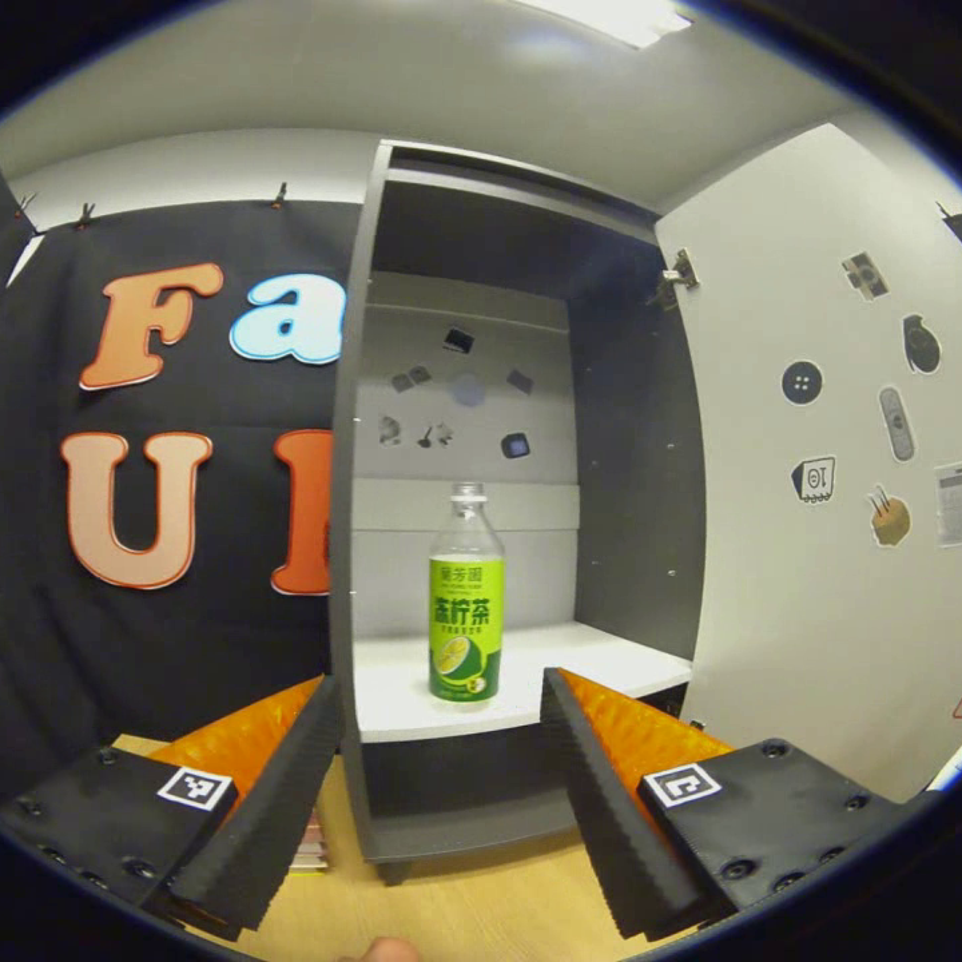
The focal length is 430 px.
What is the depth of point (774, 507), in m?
0.279
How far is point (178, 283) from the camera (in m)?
0.680
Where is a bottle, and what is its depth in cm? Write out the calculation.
Pixel: (469, 556)
Edges: (431, 591), (503, 593)
Apparent span = √((503 − 431)² + (593 − 591)²) = 72 px
Physical span ≈ 5.6 cm
Depth = focal length × physical span / apparent span = 430 × 5.6 / 72 = 33.4 cm
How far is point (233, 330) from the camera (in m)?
0.704
